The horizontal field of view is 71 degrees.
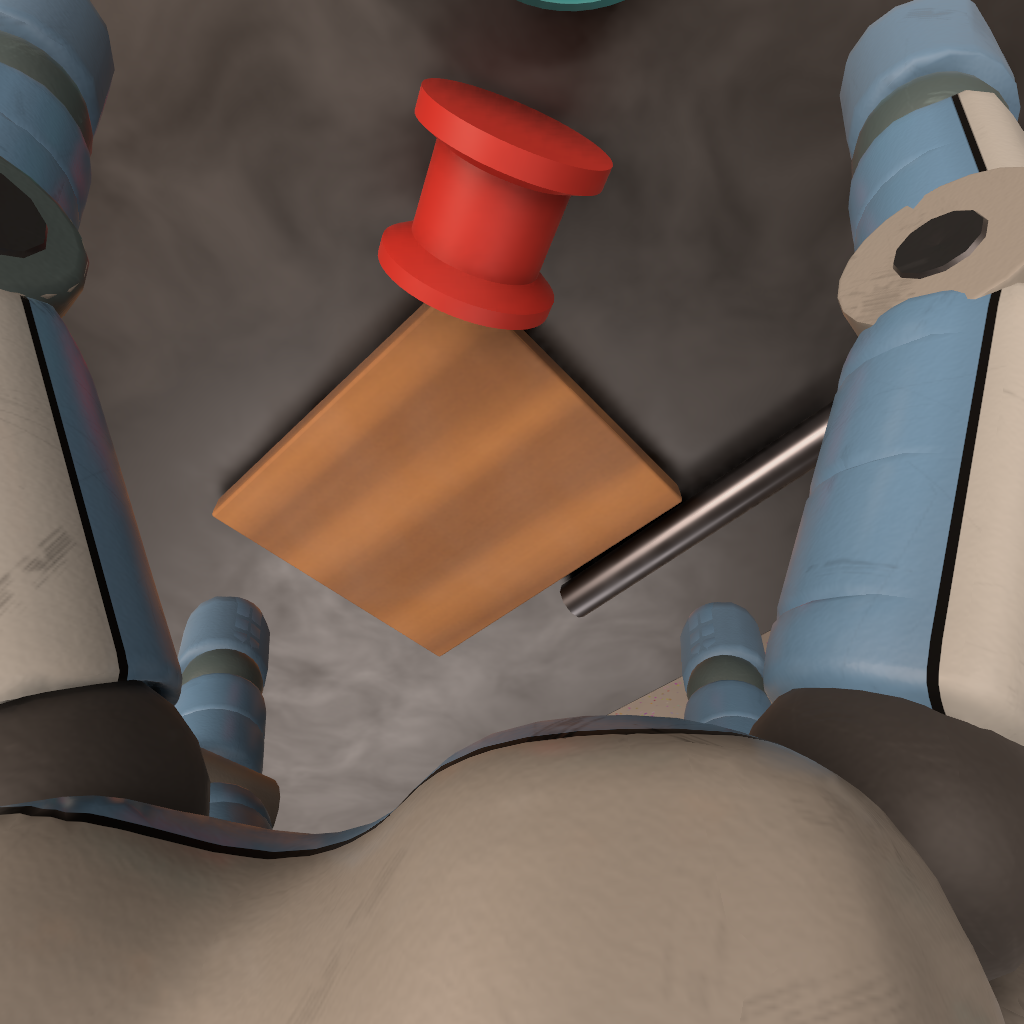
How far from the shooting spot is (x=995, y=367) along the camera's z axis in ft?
0.199

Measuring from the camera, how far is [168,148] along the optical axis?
267 mm

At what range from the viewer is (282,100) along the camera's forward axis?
0.847 feet

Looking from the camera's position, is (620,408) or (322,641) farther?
(322,641)

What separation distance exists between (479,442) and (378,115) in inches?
5.50

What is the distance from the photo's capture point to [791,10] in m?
0.245

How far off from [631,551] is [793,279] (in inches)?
6.09

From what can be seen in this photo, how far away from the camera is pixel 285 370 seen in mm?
328

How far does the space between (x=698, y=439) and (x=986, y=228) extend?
0.293 m

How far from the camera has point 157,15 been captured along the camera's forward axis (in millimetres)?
241

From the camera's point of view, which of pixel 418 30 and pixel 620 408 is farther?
pixel 620 408

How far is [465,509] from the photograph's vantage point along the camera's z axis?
36.6cm

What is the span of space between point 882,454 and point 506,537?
12.56 inches

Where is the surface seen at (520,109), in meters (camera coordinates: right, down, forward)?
(0.003, -0.140, 0.250)

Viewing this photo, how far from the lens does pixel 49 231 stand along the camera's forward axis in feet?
0.235

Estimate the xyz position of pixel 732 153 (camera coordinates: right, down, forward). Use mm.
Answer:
(84, -136, 274)

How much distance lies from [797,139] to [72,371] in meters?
0.283

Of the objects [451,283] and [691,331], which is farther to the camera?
[691,331]

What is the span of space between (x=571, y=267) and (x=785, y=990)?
29.9cm

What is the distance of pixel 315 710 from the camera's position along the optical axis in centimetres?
49.8

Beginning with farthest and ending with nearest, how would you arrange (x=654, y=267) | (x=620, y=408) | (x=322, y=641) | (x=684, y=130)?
(x=322, y=641), (x=620, y=408), (x=654, y=267), (x=684, y=130)

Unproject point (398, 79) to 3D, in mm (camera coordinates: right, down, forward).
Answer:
(-40, -153, 255)

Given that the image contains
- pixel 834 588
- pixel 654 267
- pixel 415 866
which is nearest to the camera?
pixel 415 866
